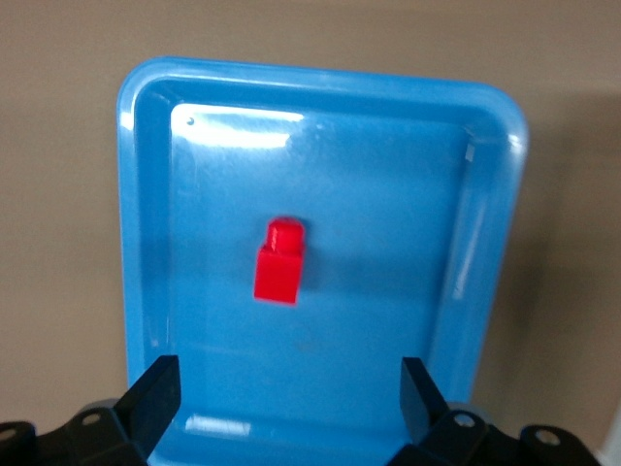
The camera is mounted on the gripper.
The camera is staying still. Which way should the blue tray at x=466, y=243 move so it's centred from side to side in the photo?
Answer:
Left.
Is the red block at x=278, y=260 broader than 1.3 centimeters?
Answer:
Yep.
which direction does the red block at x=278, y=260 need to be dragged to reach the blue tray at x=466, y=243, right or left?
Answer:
Right.
